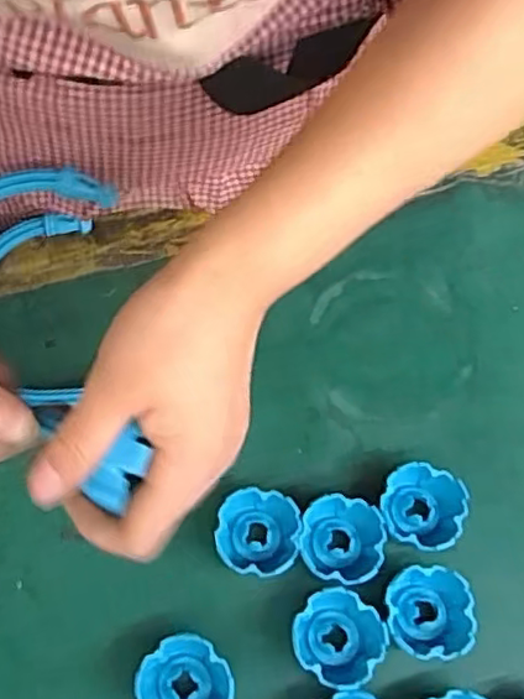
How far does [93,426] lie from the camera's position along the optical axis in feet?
0.904

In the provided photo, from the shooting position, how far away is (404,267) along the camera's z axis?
0.535m

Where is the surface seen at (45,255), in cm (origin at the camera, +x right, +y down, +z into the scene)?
(-15.3, -6.6, 51.5)

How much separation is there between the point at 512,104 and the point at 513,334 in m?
0.267

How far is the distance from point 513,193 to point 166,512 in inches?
15.40

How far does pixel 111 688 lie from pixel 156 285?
262 millimetres

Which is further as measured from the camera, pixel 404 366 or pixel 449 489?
pixel 404 366

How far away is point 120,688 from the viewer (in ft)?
1.389

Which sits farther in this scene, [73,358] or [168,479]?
[73,358]

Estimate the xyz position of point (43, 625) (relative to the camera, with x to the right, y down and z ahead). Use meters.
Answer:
(-0.127, 0.159, 0.429)

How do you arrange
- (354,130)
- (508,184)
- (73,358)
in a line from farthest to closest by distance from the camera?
(508,184)
(73,358)
(354,130)

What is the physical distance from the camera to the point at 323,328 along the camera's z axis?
512 mm

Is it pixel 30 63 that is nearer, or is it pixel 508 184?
pixel 30 63

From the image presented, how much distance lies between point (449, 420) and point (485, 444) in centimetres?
2.7

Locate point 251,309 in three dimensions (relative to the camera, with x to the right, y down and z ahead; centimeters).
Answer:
(-0.4, -1.5, 28.9)

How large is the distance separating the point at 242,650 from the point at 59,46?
0.332 metres

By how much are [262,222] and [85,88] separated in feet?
0.497

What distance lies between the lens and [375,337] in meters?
0.511

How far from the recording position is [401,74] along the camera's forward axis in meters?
0.269

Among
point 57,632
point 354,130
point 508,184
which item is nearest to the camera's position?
point 354,130

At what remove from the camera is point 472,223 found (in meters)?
0.551

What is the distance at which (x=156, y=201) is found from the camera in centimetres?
46.5

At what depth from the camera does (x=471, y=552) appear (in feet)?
1.536
